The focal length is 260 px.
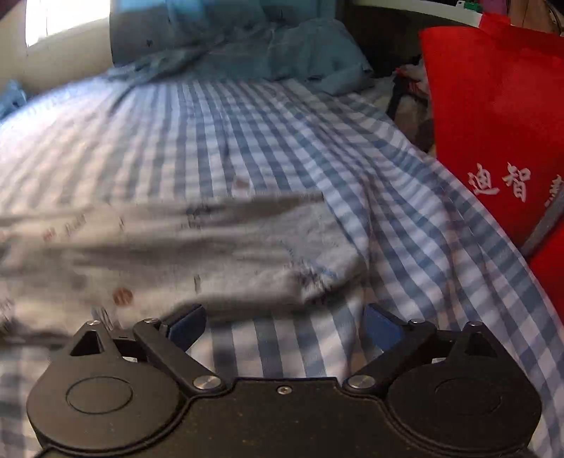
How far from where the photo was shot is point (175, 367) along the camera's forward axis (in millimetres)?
61

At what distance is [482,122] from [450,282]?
0.750ft

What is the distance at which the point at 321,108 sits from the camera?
52.3cm

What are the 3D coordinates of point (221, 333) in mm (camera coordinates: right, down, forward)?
(-45, 62, 171)

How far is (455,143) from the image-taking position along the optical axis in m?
0.323

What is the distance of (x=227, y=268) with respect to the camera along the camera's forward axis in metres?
0.213

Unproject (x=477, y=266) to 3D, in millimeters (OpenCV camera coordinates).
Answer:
(216, 26, 239)

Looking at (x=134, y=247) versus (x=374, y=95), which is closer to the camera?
(x=134, y=247)

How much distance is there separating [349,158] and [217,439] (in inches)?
14.81

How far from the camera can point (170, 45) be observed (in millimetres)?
786

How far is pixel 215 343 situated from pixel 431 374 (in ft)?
0.472

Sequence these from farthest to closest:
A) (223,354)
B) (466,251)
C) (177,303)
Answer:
(466,251) > (177,303) > (223,354)

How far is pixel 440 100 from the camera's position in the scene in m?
0.318

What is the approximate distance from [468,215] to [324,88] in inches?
20.05

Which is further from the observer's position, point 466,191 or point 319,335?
point 466,191

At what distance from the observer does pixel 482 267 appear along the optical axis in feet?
0.789

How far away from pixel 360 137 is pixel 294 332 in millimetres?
383

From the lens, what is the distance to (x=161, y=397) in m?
0.047

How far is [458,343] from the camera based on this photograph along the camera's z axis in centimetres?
6.9

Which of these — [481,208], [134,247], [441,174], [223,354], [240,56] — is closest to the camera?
[223,354]

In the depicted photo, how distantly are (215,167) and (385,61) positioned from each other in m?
0.874

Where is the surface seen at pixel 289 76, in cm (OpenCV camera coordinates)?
(1.1, -49.9, 67.6)
